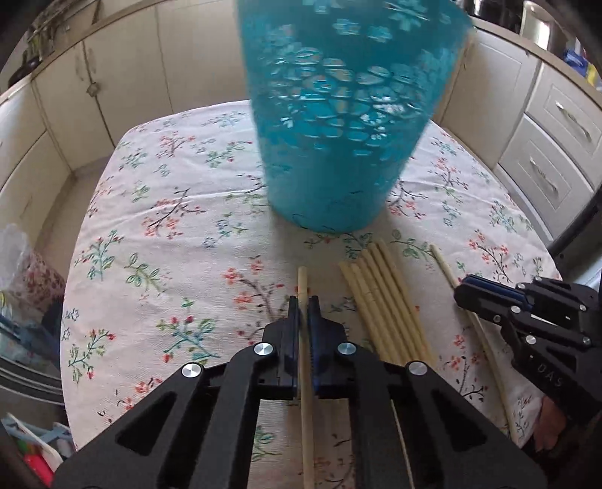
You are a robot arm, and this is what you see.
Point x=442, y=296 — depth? About 5.5 inches
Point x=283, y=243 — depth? About 6.3 inches
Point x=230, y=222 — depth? About 6.6 inches
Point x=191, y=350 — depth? About 4.4 inches
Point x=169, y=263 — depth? About 5.6 inches
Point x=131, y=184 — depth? About 7.3 inches
